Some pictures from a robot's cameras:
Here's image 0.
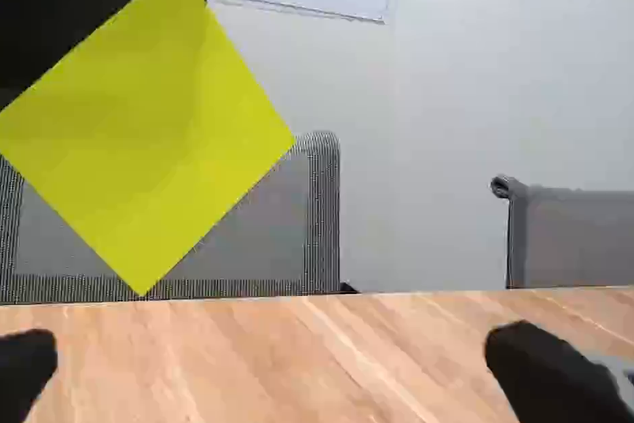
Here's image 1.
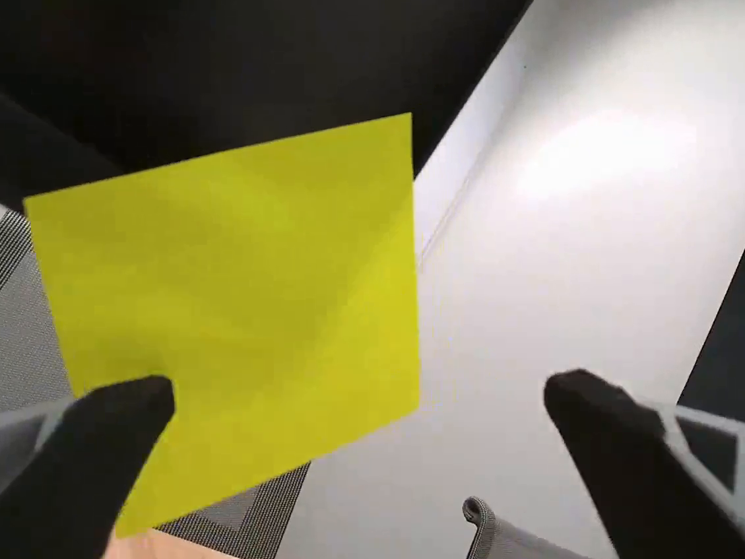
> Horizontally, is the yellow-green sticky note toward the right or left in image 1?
left
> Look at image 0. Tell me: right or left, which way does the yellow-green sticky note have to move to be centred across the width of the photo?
right
